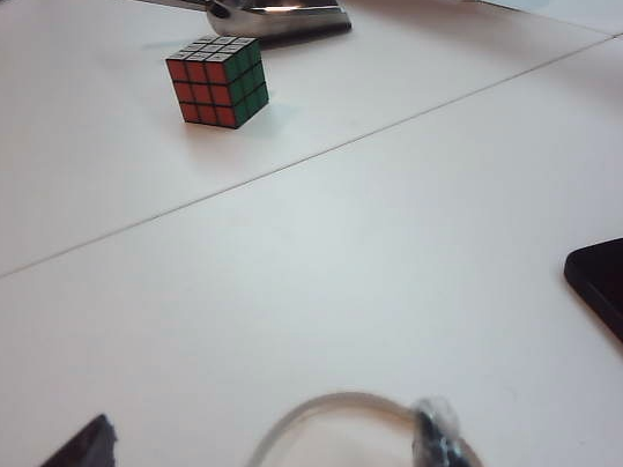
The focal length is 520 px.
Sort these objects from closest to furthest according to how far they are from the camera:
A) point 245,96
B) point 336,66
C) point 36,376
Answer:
point 36,376
point 245,96
point 336,66

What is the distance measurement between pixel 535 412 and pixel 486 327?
0.151 ft

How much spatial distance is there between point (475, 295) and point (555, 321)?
3.8 cm

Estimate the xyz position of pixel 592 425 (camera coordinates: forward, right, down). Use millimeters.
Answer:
(212, 112, 76)

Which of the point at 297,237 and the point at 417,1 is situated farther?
the point at 417,1

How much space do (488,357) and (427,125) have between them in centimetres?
22.6

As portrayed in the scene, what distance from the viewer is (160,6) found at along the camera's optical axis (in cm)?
78.9

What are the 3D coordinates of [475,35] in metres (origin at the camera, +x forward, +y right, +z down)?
(0.559, 0.176, -0.213)

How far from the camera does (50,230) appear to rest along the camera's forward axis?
35.7 cm

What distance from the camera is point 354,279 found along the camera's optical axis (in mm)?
290

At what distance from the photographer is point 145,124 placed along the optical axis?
0.472 meters

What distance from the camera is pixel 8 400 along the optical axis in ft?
0.826

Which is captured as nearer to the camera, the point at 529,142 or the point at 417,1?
the point at 529,142

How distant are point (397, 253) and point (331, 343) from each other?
2.88 inches

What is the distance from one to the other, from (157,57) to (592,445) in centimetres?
57.1

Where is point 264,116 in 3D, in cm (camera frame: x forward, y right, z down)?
(46.0, -4.2, -10.3)

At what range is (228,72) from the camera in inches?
16.51

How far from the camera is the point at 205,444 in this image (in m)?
0.224

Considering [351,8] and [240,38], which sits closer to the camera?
[240,38]

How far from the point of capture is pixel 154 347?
26.8cm

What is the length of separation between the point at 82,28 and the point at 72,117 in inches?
12.33

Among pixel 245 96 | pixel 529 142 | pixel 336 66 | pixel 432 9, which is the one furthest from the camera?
pixel 432 9

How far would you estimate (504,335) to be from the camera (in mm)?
250
